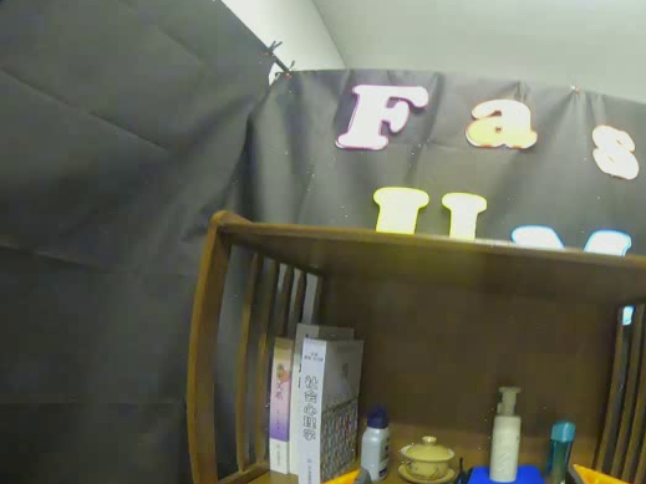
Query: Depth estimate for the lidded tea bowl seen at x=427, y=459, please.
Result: 0.489 m
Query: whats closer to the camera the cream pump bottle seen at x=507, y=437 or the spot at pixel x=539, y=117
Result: The cream pump bottle seen at x=507, y=437
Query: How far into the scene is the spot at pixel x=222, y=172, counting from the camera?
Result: 1.294 m
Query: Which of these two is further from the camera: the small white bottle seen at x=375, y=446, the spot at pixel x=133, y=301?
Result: The spot at pixel x=133, y=301
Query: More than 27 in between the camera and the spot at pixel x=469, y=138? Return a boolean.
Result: True
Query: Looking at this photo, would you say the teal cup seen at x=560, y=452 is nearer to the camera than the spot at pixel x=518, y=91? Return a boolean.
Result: True
